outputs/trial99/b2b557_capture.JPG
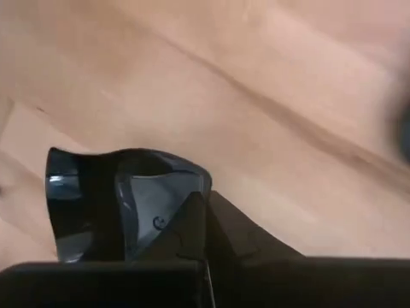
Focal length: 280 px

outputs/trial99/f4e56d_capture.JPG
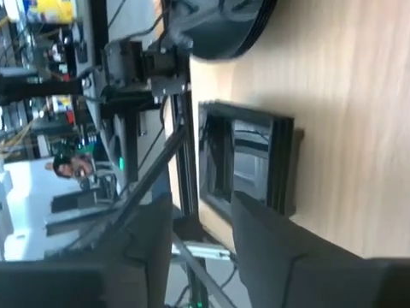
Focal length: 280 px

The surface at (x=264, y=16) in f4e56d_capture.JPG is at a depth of 10.7 centimetres.
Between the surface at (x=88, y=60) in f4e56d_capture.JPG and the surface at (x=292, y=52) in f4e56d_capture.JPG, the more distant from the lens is the surface at (x=88, y=60) in f4e56d_capture.JPG.
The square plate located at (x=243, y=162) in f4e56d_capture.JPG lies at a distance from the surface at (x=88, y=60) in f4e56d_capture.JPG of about 83.6 centimetres.
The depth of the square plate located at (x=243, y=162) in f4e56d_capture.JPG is 14.3 centimetres.
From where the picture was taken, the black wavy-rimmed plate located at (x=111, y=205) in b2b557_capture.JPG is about 13.5 centimetres away.
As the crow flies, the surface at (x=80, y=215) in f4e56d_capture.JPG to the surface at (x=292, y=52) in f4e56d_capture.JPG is 531.3 centimetres.
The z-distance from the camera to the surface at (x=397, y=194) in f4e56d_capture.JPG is 10.1 centimetres.
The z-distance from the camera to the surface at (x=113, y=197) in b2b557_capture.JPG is 13.5 centimetres.
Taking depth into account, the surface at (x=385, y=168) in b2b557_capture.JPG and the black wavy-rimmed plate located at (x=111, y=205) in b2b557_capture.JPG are 15.6 centimetres apart.
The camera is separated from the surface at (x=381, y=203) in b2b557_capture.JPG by 17.4 centimetres.
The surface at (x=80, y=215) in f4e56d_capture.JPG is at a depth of 478.1 centimetres.
